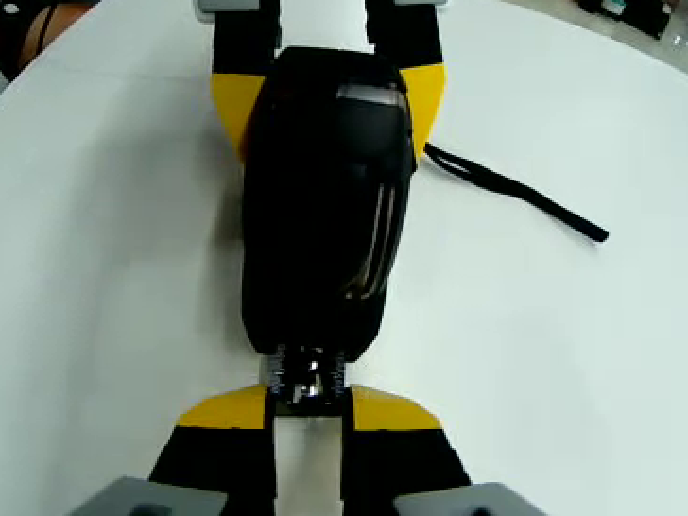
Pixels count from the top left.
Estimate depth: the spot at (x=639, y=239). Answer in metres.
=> 0.206
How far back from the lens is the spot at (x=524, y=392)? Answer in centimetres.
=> 14.7
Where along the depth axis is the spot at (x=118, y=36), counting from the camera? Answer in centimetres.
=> 26.0
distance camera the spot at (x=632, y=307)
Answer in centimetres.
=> 17.7
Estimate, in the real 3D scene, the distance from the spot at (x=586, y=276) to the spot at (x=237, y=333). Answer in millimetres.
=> 172
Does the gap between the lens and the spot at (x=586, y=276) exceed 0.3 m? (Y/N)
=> N
